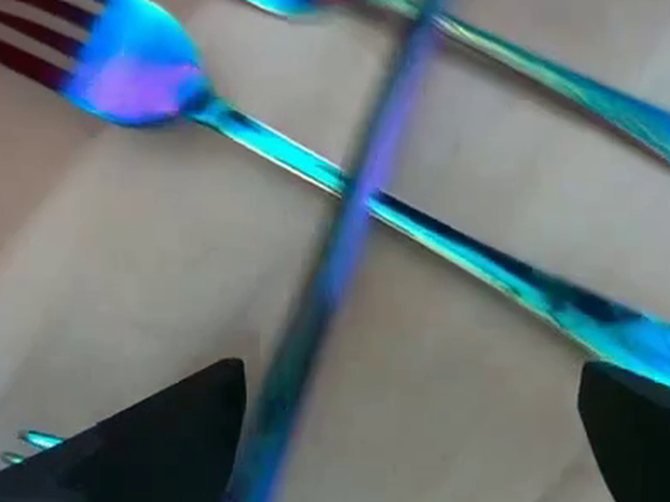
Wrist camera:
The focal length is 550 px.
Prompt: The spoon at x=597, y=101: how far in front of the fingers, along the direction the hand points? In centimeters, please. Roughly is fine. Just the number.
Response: 3

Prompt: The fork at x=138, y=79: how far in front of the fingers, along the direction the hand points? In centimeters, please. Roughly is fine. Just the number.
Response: 3

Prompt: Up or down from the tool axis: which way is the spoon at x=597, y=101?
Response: up

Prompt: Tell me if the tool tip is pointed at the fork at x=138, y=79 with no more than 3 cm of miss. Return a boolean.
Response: false

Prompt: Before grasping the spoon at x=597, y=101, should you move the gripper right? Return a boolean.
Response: true

